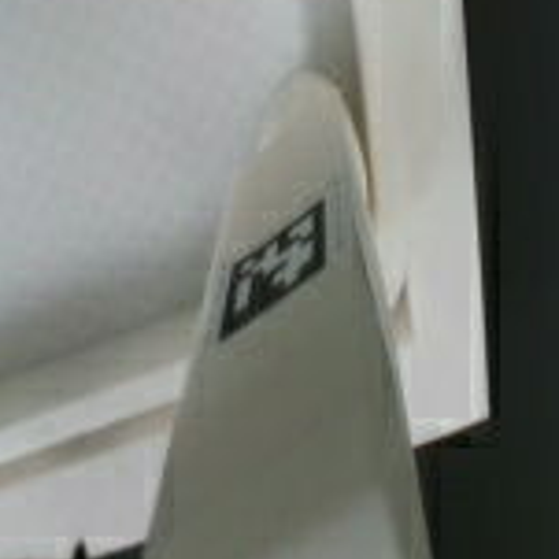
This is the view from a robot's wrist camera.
camera depth of the point at (168, 164): 19.0 centimetres
camera depth of the point at (112, 27): 18.2 centimetres
camera depth of the point at (412, 53): 15.3 centimetres
camera depth of the point at (453, 423): 17.5 centimetres
